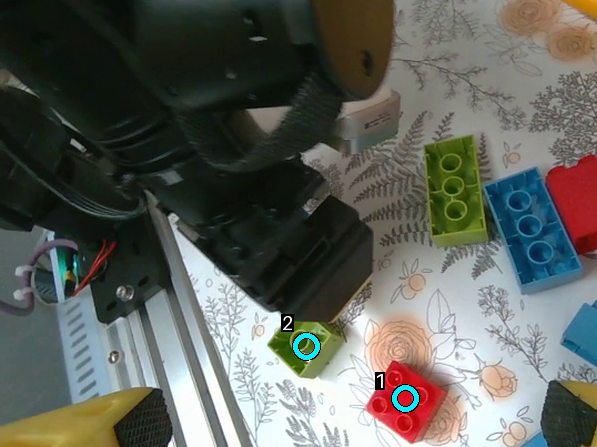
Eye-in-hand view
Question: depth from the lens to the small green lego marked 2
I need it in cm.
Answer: Roughly 25.7 cm

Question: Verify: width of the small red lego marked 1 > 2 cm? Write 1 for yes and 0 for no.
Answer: 1

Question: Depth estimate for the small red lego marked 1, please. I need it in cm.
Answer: Roughly 23.0 cm

